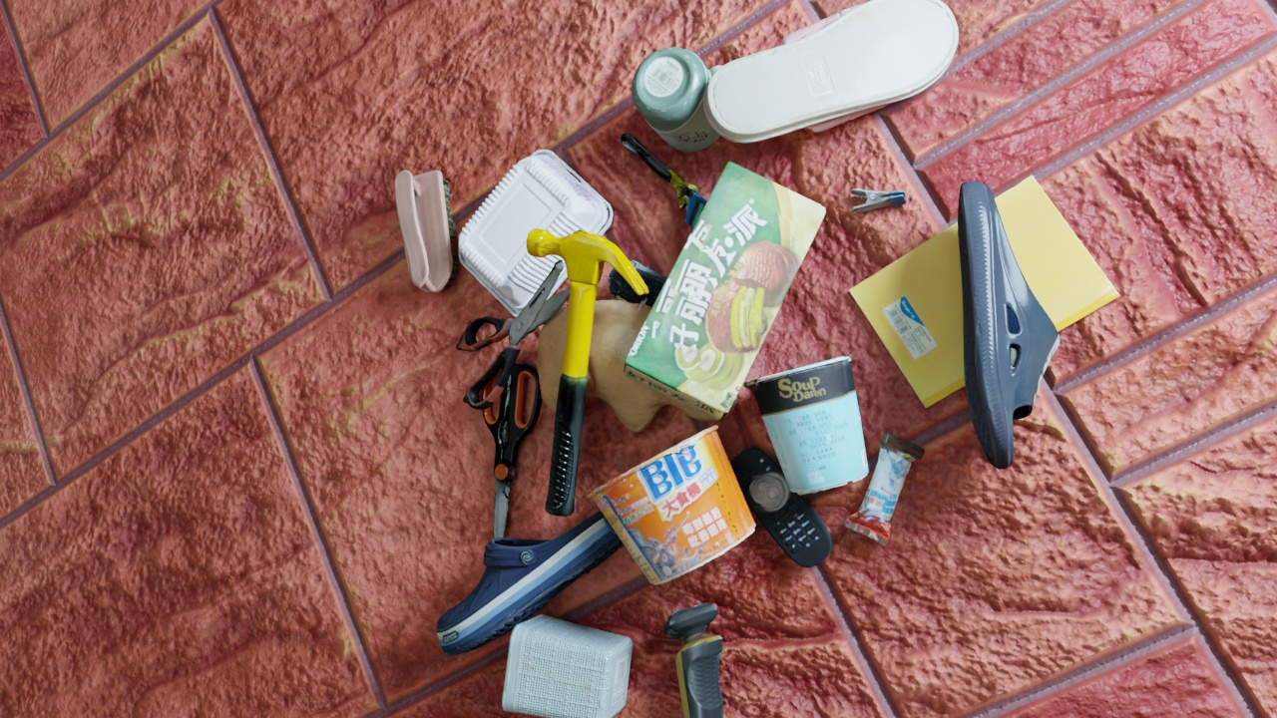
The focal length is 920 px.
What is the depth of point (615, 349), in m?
0.94
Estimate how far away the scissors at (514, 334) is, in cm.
102.7
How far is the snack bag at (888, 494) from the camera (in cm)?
90.5
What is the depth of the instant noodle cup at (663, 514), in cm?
91.8
